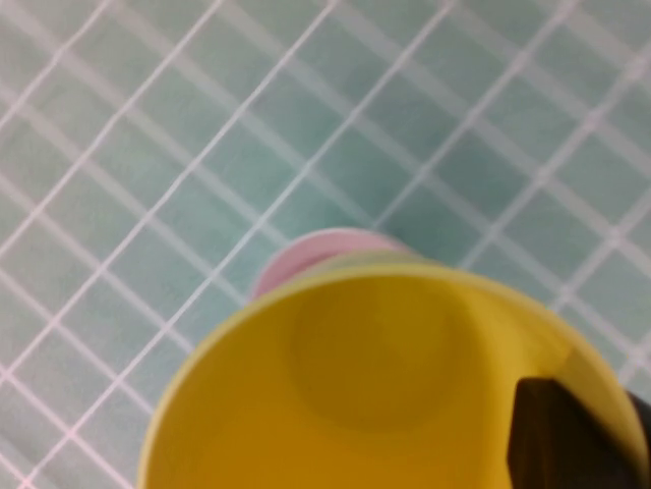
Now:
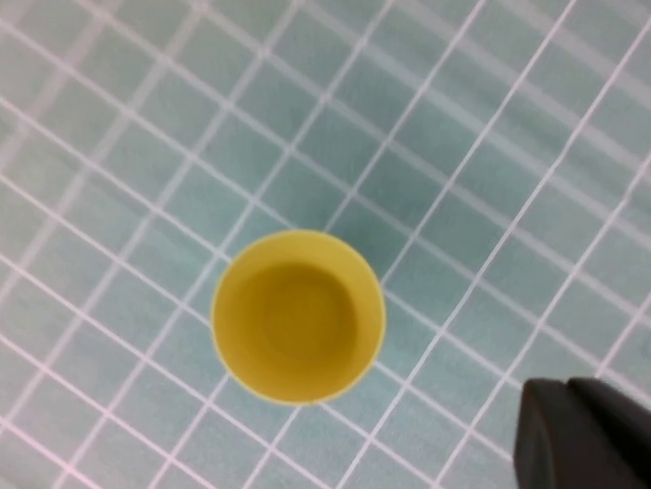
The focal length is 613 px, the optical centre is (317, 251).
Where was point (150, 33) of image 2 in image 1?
out of view
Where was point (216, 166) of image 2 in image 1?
[268, 123]
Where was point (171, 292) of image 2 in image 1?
[202, 260]
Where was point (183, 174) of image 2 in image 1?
[230, 128]
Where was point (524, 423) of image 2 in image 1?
on the gripper
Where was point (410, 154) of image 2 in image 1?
[498, 137]
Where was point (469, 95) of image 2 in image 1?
[582, 74]
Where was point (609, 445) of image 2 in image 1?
on the gripper
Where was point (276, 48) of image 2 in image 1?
out of view
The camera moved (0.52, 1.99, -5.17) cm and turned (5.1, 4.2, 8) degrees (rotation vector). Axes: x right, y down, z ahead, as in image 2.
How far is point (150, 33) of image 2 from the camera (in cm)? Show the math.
Same point in image 1: out of view, so can't triangulate
Depth by eye ≈ 38.9 cm
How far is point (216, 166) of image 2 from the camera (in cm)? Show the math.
Same point in image 1: (268, 123)
Lens distortion: small
With the camera's turn undone = (268, 123) rotated by (-5.1, -4.2, -8) degrees = (210, 189)
Disparity in y = 189 - 166 = 23 px
Pixels from centre = 189 - 251 = -62 px
Depth = (focal length · move down - pixels from centre · move ahead) / disparity = (613 · 1.99 - (-62) · (-5.17)) / 23 = (1219.87 - 320.54) / 23 = 899.33 / 23 = 39.1 cm
